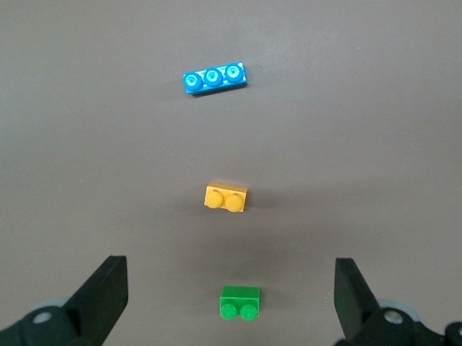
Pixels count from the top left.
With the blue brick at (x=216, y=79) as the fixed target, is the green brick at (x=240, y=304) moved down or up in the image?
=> up
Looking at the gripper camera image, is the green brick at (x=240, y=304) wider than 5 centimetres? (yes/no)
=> yes
